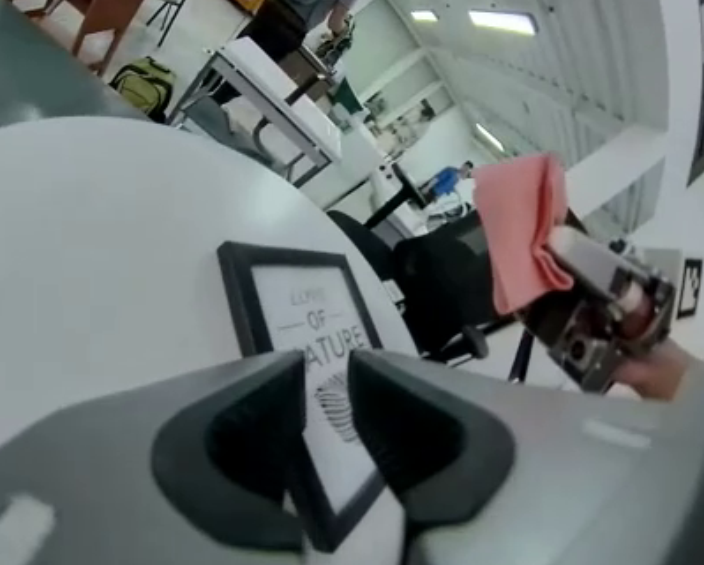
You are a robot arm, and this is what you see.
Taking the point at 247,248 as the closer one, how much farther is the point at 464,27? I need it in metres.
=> about 2.702 meters
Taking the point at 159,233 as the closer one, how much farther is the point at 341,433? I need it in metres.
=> about 0.053 meters
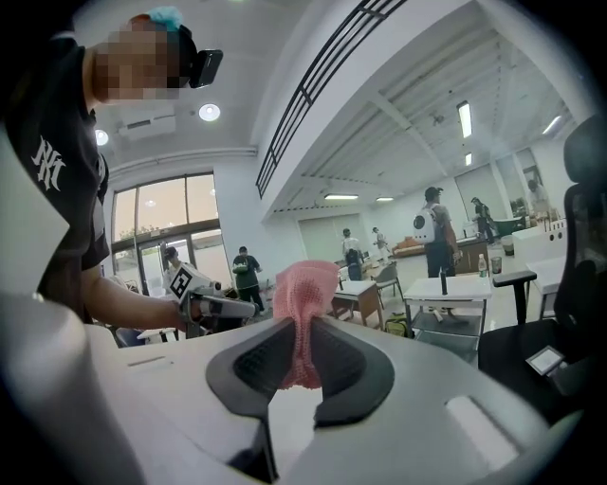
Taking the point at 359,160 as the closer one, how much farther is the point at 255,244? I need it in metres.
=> about 1.517 meters
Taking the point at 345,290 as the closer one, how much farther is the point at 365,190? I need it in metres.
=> about 2.519 meters
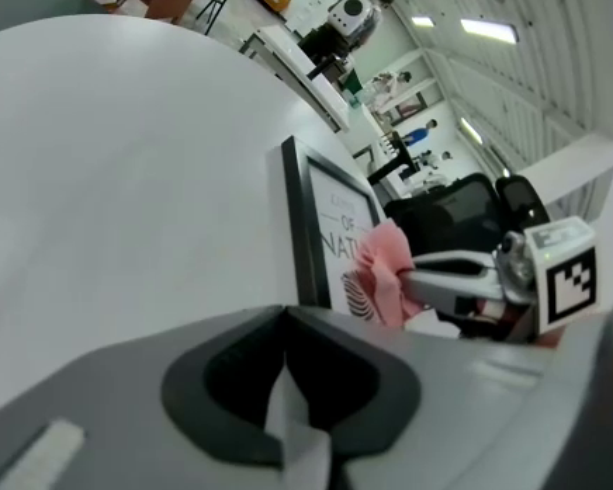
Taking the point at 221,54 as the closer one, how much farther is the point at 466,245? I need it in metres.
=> about 0.767 meters
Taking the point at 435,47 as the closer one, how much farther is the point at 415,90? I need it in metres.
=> about 1.291 meters
